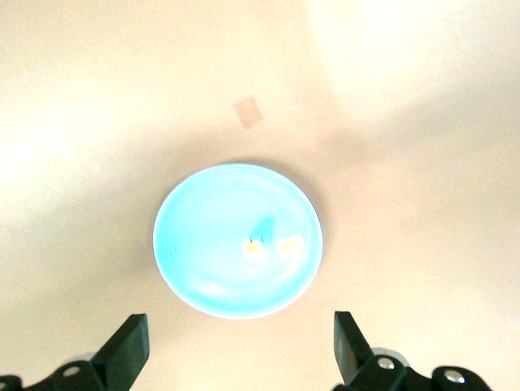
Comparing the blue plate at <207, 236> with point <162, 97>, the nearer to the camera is point <162, 97>.
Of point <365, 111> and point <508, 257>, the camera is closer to point <365, 111>.
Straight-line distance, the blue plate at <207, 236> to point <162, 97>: 6.6 inches.
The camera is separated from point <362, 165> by 14.5 inches.
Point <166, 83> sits 13.0 inches from the camera.
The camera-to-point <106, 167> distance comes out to 14.1 inches.
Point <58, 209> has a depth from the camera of 14.6 inches.
